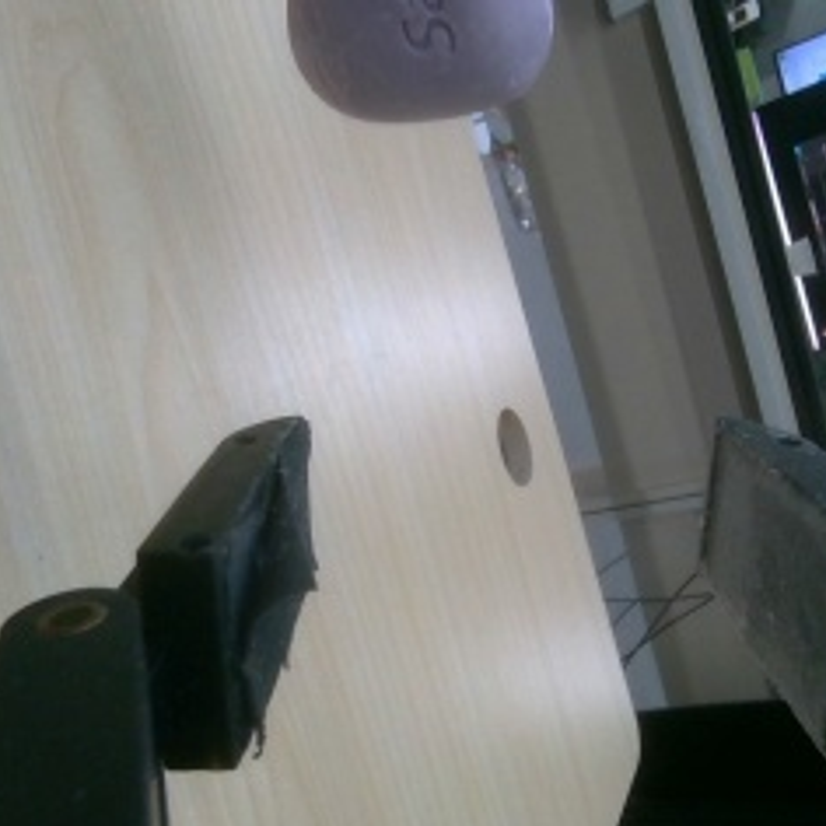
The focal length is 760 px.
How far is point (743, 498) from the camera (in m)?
0.093
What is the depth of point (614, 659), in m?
0.575
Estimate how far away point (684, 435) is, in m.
1.791
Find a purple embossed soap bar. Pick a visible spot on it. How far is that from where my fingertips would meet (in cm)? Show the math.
Where the fingertips would meet: at (496, 478), depth ≈ 11.2 cm
Purple embossed soap bar: at (404, 61), depth ≈ 14.1 cm
Ahead = object depth − fingertip depth = 14.1 − 11.2 = 2.9 cm
Right of the fingertips ≈ -1.5 cm
Down from the fingertips ≈ -7.6 cm
Distance = √(ahead² + right² + down²) = √(2.9² + (-1.5)² + (-7.6)²) = 8.3 cm
